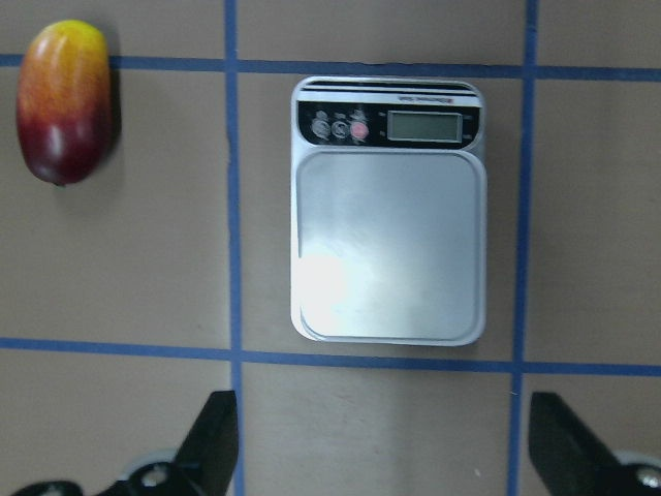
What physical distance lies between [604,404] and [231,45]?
438 millimetres

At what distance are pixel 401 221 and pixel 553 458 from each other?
257mm

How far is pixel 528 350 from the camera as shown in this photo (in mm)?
416

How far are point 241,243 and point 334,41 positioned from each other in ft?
0.59

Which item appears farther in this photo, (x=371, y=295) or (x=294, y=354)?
(x=294, y=354)

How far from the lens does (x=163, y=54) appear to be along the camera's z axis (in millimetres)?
388

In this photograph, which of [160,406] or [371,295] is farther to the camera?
[160,406]

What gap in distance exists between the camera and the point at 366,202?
1.205ft

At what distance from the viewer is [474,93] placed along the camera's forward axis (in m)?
0.36

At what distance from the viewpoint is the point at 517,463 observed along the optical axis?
43.1 cm

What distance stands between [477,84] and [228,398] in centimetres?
33.3

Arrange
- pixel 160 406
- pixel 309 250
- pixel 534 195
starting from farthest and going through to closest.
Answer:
pixel 160 406 → pixel 534 195 → pixel 309 250

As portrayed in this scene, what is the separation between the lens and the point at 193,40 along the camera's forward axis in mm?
385

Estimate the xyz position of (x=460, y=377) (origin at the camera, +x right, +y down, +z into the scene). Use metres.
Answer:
(0.105, 0.114, 0.420)

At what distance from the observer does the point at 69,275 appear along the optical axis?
0.41 meters

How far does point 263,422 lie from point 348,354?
0.320 ft

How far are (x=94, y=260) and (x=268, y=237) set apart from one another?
15.1 cm

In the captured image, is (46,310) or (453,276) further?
(46,310)

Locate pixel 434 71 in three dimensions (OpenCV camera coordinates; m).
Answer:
(0.076, -0.139, 0.384)

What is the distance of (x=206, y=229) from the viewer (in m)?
0.41

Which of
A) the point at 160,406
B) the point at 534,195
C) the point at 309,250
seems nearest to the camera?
the point at 309,250

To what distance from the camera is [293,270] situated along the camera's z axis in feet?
1.23

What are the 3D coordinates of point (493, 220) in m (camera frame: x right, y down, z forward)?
(0.128, -0.022, 0.400)
